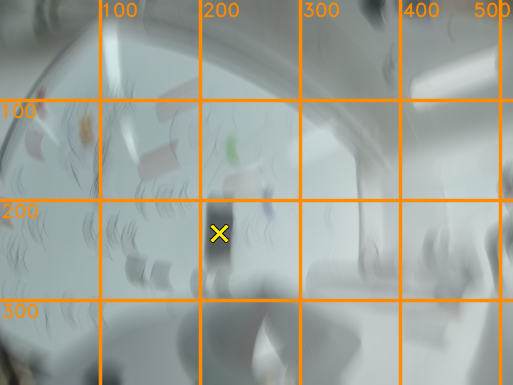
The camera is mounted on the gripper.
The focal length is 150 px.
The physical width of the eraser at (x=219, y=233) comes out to 5 centimetres.
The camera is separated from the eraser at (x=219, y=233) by 27 centimetres.
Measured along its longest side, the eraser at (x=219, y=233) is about 11 centimetres.
